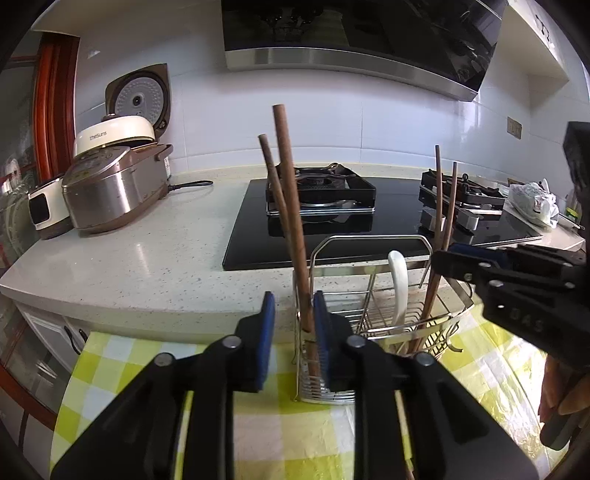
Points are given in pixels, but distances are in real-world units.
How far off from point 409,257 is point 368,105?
0.612 metres

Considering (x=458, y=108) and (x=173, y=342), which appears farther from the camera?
(x=458, y=108)

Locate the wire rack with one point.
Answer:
[372, 240]

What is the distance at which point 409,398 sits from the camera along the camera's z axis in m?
0.062

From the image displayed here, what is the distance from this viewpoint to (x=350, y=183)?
0.423 meters

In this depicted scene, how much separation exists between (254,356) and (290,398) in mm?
195

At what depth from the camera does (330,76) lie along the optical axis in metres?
0.594

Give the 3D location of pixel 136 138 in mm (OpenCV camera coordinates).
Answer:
(-365, -241, 391)

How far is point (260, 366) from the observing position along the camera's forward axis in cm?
7.6

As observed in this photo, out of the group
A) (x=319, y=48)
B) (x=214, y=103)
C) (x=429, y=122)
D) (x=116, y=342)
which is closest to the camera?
(x=116, y=342)

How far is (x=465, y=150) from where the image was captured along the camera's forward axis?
737 millimetres

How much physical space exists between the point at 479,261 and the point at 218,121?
0.760 m

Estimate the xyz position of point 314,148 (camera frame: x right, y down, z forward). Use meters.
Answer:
(0.067, -0.317, 0.717)

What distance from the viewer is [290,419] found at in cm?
19.5

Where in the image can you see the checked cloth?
(111, 355)

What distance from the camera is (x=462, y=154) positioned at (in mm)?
748

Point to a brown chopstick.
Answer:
(291,207)

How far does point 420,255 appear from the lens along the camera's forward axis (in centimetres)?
29.9

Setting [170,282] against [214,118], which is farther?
[214,118]

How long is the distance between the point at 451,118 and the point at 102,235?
1.237 m
